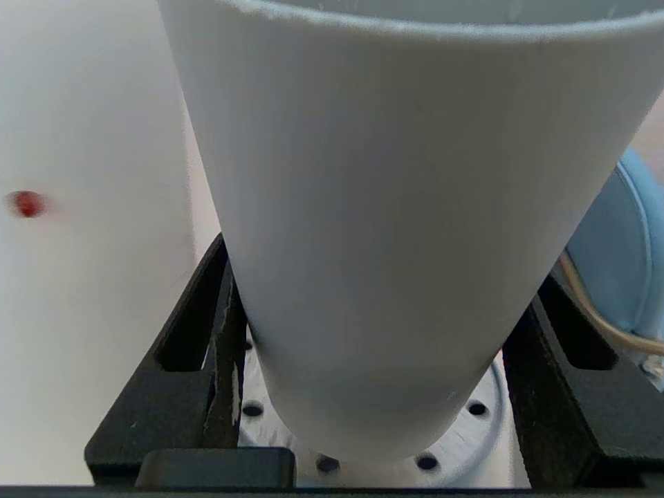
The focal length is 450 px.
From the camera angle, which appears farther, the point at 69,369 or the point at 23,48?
the point at 69,369

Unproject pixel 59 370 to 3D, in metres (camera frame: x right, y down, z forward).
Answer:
(-0.095, 0.042, 0.155)

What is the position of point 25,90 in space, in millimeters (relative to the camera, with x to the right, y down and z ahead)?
(-80, -41, 116)

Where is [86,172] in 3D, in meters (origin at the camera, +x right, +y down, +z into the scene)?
(-0.073, -0.023, 0.133)

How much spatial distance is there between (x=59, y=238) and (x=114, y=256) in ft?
0.057

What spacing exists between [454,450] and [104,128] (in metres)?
0.173

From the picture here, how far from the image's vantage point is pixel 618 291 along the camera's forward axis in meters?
0.604

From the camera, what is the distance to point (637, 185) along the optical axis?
0.566 m

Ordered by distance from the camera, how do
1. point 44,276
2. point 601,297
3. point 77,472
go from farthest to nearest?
point 601,297 → point 77,472 → point 44,276

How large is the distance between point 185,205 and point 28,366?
0.076m

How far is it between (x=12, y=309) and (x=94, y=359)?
3.3cm

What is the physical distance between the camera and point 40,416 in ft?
0.527

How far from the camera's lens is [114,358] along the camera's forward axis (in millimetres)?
163

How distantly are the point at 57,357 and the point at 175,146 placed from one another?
0.083 metres

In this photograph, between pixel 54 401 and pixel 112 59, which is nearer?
pixel 112 59

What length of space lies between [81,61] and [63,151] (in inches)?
1.00

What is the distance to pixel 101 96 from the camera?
0.127 metres

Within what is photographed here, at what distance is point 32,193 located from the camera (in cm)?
12.7

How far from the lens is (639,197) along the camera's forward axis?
0.561m

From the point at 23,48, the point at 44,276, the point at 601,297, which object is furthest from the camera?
the point at 601,297

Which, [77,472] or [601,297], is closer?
[77,472]

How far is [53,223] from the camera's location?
0.438 ft

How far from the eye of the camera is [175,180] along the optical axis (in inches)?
5.91
